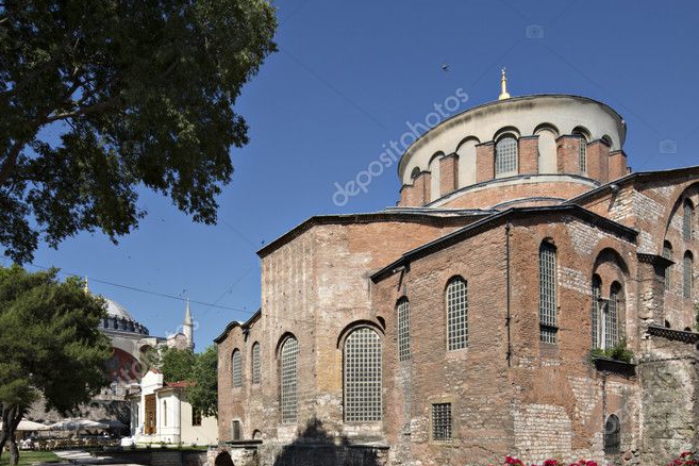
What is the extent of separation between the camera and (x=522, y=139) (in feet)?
106

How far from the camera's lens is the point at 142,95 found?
537 inches

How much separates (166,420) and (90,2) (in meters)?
47.8

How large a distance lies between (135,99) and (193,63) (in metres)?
1.42

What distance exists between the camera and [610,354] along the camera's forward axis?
21.0 metres

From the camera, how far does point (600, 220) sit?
21578 mm

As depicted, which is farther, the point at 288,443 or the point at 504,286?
the point at 288,443

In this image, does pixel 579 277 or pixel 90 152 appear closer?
pixel 90 152

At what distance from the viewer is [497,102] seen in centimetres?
3323

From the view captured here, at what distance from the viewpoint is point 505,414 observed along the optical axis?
1829 centimetres

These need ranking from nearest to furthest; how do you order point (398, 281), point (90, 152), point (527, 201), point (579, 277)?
point (90, 152) → point (579, 277) → point (398, 281) → point (527, 201)

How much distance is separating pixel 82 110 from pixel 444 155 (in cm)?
2247

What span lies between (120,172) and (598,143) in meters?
23.3

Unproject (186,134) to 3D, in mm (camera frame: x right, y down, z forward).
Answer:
(-3327, -2017, 13802)

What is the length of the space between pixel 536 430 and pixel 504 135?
704 inches

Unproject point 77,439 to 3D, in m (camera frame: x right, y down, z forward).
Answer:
(-21.42, 16.23, 54.04)

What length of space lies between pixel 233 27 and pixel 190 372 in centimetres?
4471

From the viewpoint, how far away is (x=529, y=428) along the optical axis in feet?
60.0

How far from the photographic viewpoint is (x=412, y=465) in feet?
74.1

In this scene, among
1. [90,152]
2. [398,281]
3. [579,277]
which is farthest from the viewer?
[398,281]

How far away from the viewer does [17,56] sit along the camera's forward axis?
643 inches

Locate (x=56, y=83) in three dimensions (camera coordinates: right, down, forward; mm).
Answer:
(-6900, -3530, 15847)
